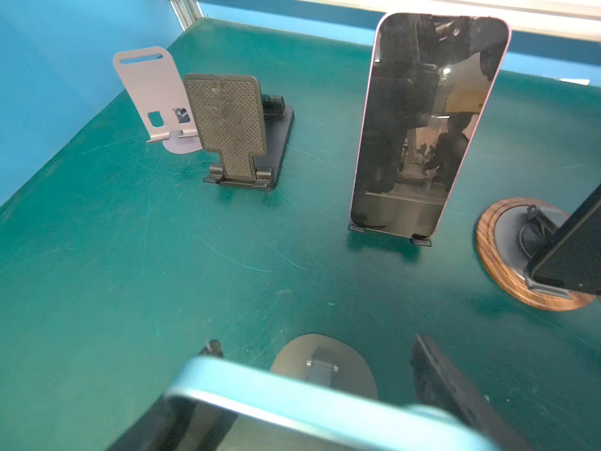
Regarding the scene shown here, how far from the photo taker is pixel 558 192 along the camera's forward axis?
0.756 feet

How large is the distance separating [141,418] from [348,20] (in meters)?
0.453

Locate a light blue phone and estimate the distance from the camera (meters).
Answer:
(301, 394), 0.053 meters

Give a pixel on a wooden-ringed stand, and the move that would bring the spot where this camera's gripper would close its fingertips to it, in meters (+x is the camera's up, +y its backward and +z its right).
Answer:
(496, 265), offset (0.013, -0.109, 0.160)

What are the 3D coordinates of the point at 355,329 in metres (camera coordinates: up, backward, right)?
(-0.078, -0.209, 0.046)

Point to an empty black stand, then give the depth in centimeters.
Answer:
[230, 125], 23.0 centimeters

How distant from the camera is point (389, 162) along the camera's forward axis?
18.2cm

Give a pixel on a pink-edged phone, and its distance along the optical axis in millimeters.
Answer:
(429,125), 159 millimeters

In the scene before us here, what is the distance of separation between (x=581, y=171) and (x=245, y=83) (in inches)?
13.11

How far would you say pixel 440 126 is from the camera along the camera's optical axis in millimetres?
157

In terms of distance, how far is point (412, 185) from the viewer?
0.611ft

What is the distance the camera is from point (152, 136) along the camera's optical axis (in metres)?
0.286

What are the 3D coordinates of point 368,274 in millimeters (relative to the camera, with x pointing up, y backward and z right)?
(-40, -225, 61)

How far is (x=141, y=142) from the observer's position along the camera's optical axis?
329 mm

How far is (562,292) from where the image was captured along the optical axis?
0.186 meters

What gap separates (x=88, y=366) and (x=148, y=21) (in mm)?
463

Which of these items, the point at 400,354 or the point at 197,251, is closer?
the point at 400,354

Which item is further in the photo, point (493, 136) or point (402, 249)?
point (493, 136)

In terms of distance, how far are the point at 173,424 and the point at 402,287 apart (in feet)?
0.630

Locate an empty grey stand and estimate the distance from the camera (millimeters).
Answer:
(149, 85), 254 millimeters

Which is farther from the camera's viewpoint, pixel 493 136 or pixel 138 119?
pixel 138 119

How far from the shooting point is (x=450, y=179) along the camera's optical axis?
175 millimetres
